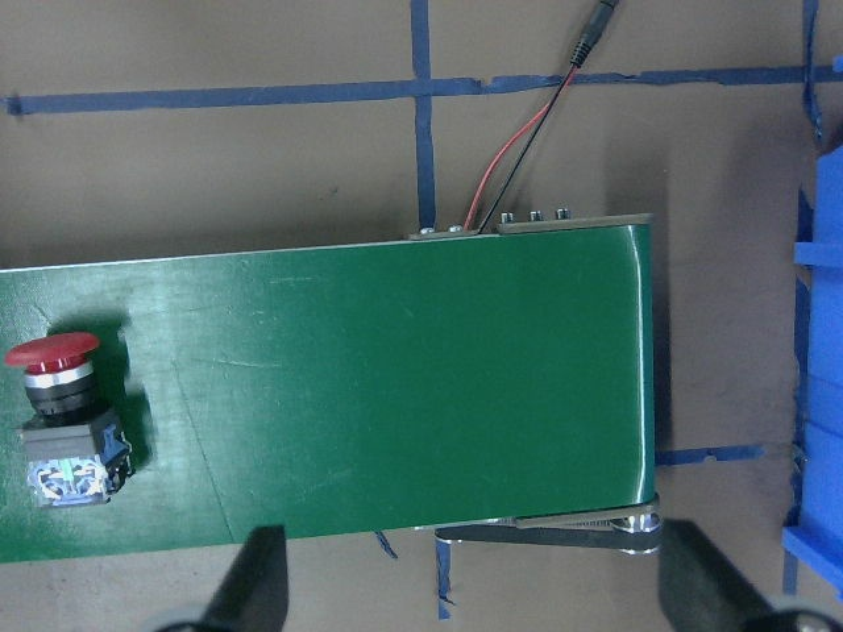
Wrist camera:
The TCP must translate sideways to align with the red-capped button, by 186 millimeters left.
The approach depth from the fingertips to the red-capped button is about 128 millimeters.
